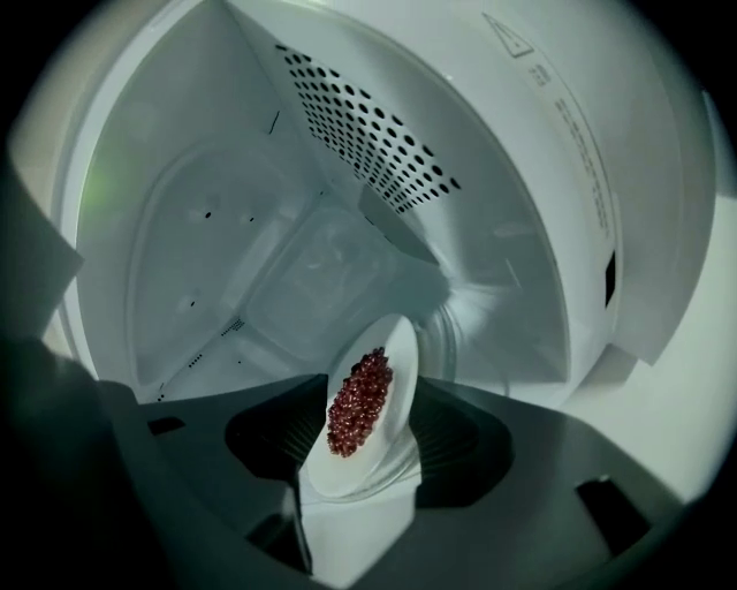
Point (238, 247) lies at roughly 17.0 cm from the camera.
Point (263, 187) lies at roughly 13.7 cm from the camera.
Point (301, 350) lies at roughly 30.8 cm from the camera.
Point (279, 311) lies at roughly 28.7 cm from the camera.
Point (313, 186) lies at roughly 18.7 cm from the camera.
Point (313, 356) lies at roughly 30.6 cm from the camera.
